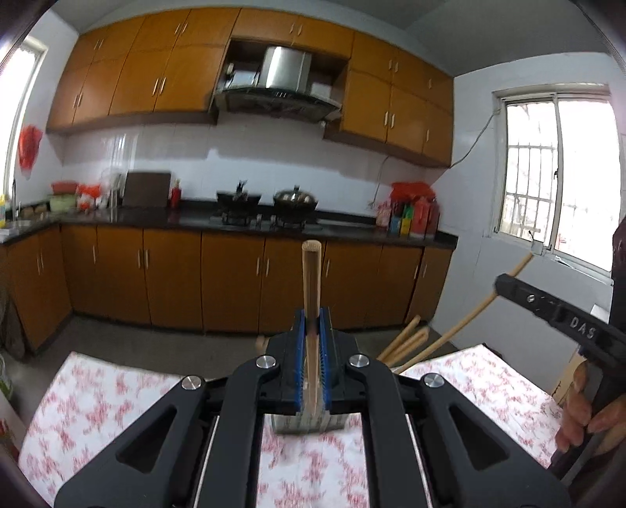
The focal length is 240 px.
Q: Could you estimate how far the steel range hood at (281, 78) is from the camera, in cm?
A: 135.2 cm
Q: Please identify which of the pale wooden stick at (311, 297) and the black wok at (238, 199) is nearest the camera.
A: the pale wooden stick
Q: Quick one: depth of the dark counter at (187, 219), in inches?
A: 53.7 in
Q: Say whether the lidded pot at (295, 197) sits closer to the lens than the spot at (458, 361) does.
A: no
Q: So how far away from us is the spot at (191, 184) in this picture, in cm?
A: 167.3 cm
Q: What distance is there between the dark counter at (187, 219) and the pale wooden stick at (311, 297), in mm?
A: 1496 mm
